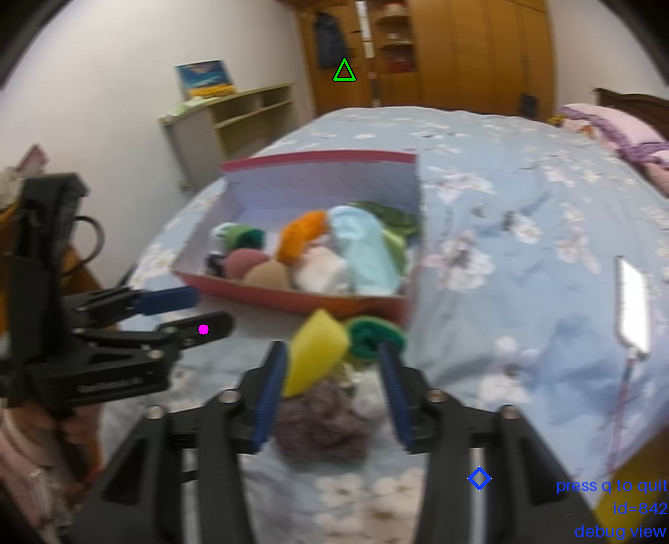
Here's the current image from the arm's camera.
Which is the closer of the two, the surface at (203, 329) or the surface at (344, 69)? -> surface at (203, 329)
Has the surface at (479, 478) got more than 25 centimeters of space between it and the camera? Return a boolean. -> False
